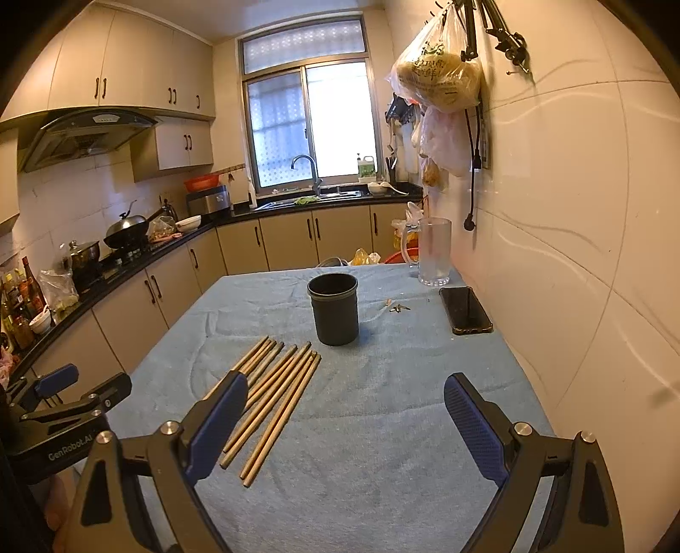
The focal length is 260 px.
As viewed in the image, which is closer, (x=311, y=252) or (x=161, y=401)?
(x=161, y=401)

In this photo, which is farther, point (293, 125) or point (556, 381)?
point (293, 125)

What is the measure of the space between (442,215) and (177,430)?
1.252 m

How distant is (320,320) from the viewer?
0.427 m

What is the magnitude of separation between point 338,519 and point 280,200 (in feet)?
7.213

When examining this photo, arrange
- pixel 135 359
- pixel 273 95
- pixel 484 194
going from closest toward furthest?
pixel 484 194 → pixel 135 359 → pixel 273 95

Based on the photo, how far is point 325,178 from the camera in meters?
2.075

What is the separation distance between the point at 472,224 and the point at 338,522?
2.721 feet

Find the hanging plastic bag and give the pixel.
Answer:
[442,72]

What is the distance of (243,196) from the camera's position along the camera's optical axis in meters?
2.080

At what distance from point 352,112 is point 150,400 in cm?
232.3

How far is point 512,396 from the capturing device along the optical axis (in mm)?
293

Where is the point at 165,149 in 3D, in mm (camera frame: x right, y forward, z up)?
(-1259, 1282, 1063)

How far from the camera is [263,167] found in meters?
2.090

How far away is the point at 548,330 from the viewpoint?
39.9 centimetres

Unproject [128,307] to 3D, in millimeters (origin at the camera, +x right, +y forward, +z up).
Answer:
(-996, 906, -33)

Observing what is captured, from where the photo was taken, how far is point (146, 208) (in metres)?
1.492

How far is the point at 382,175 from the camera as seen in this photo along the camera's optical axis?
1979 mm
